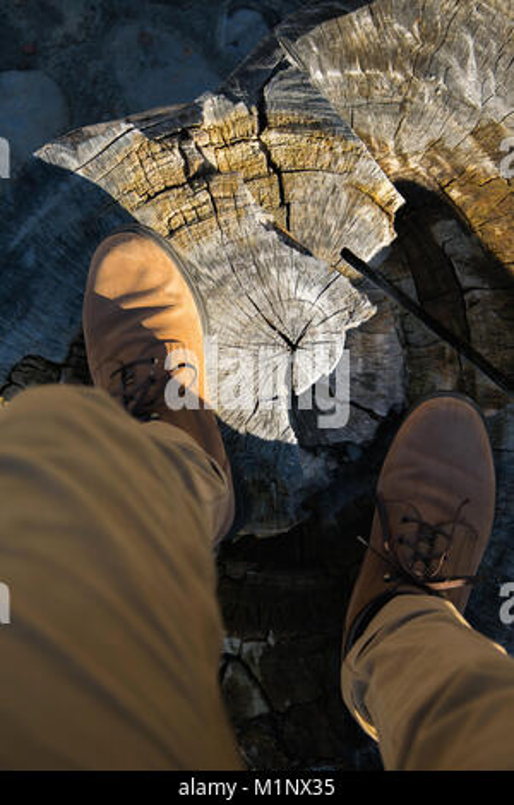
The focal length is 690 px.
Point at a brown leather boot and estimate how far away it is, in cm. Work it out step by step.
Position in the image: (151, 336)
Edge pixels: (113, 237), (227, 528)
Size in the image = √((227 − 113)² + (528 − 237)²) = 313 px
True size ≈ 27.0 cm
Depth = focal length × true size ÷ size in the image = 690 × 27.0 ÷ 313 = 59.5 cm
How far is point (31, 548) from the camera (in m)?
0.340
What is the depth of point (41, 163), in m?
0.544
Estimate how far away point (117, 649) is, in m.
0.334
